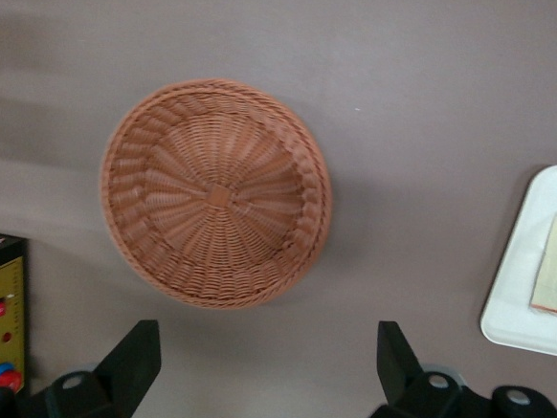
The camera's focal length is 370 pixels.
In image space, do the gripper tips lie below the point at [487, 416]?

no

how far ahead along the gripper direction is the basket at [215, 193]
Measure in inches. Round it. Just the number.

14

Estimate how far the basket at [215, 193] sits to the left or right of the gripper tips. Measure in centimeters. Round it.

left: 10

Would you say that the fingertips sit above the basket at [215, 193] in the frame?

no

